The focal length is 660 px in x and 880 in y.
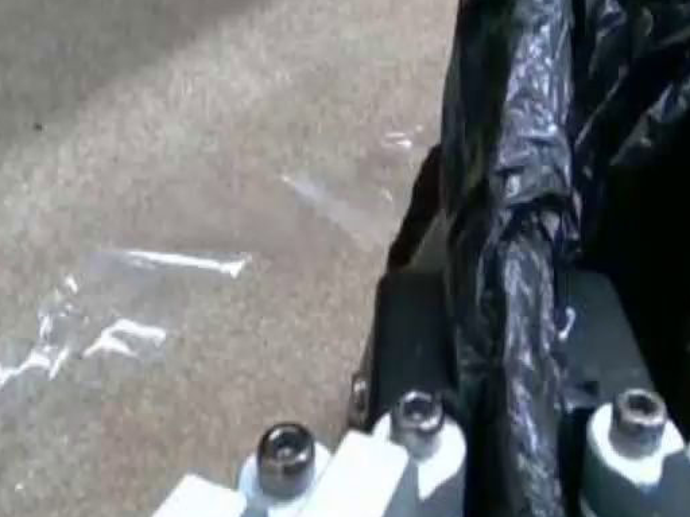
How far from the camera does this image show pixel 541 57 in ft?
0.38

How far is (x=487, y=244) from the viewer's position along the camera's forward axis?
10.5 cm

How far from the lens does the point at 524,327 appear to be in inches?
3.86

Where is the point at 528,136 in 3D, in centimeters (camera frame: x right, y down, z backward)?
(3.2, -1.6, -11.0)

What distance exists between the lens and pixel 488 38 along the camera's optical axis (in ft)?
0.40

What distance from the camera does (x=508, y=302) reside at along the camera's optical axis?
3.92 inches

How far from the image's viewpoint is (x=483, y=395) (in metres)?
0.10

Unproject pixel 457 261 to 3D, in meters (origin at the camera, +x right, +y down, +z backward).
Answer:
(0.019, 0.000, -0.110)

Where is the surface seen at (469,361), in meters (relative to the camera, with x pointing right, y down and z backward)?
(0.020, 0.012, -0.102)

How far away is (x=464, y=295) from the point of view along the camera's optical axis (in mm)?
107

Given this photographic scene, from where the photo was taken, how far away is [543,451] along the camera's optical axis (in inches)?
3.59

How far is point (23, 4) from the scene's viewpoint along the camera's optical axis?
43.5 cm

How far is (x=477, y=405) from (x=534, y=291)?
0.02 meters
